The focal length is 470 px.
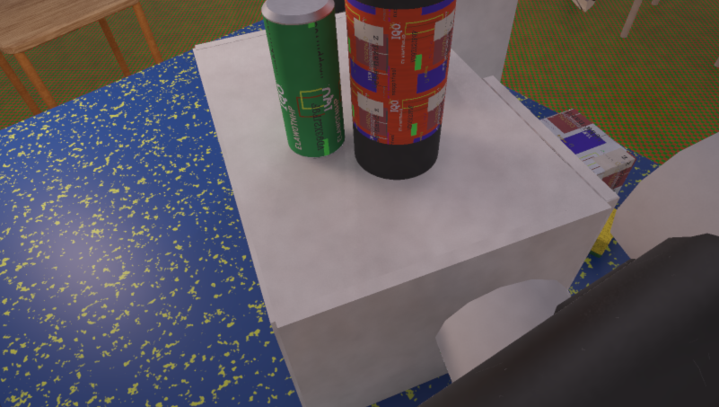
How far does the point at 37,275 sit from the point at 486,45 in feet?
2.366

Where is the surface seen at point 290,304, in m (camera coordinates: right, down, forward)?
(-0.048, 0.070, 0.326)

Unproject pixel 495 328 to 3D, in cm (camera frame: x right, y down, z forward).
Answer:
(8.4, 7.7, 28.8)

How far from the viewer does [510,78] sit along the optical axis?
1902 millimetres

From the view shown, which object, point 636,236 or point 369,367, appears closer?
point 636,236

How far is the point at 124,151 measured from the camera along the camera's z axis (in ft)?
2.547

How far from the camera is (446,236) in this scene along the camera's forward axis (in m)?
0.359

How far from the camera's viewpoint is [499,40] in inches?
29.01

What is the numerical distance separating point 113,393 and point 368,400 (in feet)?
0.916

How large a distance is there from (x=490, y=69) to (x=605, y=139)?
0.221 m

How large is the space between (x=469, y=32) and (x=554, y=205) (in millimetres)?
413

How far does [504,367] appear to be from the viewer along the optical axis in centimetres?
19.9

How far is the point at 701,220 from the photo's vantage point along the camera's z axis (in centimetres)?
22.5

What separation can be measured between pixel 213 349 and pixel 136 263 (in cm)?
17.7

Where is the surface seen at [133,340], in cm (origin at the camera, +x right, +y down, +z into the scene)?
(-26.6, 16.2, 55.1)

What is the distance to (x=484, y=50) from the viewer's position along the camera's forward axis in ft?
2.420

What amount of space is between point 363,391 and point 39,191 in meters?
0.598

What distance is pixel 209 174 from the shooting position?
0.732 meters

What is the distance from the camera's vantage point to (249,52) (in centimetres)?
54.8
